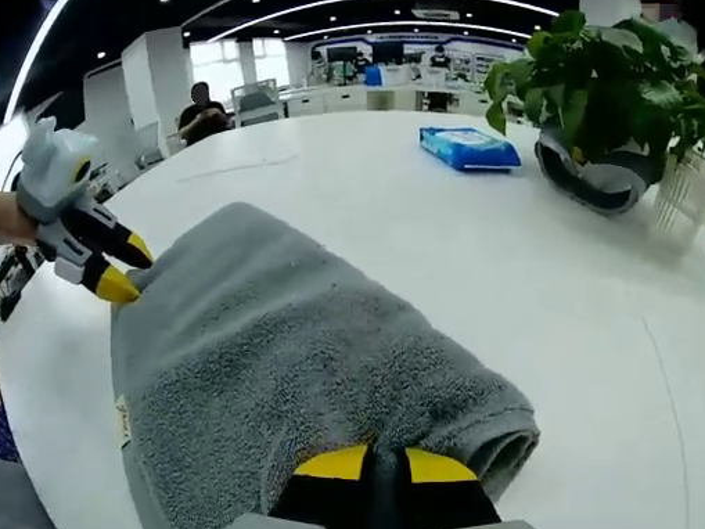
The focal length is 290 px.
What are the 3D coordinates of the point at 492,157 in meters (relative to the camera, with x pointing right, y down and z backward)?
(0.192, -0.161, -0.363)

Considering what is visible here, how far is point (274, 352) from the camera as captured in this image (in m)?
0.12

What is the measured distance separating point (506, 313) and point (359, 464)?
0.14 meters

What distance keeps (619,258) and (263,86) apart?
3022mm

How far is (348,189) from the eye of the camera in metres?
0.35

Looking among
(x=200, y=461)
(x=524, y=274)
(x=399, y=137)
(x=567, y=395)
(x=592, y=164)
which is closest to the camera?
(x=200, y=461)

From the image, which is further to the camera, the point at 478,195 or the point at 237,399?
the point at 478,195

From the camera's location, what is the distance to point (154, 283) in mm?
192

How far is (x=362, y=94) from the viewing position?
7.679 feet

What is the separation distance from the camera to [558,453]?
3.71 inches

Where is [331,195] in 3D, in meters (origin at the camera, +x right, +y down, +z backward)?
(-0.025, -0.081, -0.338)

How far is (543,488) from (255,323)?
0.16 metres

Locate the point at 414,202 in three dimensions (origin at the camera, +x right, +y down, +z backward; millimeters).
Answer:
(65, -67, -305)

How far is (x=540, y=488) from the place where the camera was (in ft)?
0.27

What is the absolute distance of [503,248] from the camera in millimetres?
229

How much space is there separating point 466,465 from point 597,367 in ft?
0.40

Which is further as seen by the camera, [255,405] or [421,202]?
[421,202]

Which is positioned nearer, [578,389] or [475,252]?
[578,389]

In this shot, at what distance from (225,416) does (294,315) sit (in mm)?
56

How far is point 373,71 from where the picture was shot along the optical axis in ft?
8.57

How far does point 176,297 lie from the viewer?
0.17 metres

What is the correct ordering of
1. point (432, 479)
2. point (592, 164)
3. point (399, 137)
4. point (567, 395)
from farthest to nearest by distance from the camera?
point (399, 137) > point (592, 164) > point (567, 395) > point (432, 479)

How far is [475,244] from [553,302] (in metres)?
0.09
